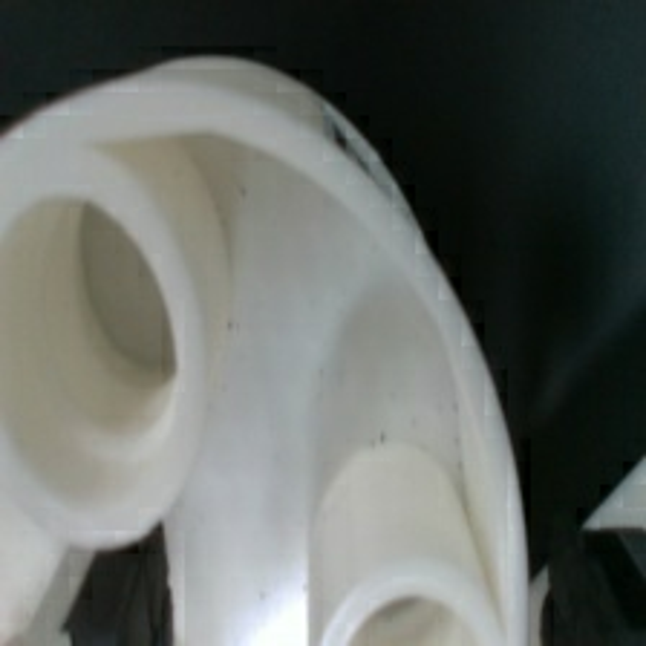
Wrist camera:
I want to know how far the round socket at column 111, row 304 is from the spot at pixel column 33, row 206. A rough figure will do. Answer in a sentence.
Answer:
The distance of the round socket at column 111, row 304 from the spot at pixel column 33, row 206 is about 1 inch.
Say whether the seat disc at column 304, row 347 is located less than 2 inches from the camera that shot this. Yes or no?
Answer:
no
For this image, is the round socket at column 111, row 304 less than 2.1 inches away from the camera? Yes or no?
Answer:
no
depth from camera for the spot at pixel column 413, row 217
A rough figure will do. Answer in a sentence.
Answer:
The z-distance from the camera to the spot at pixel column 413, row 217 is 3 inches.
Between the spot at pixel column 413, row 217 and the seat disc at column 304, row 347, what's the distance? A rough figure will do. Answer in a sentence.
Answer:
The distance from the spot at pixel column 413, row 217 to the seat disc at column 304, row 347 is 1 inch.
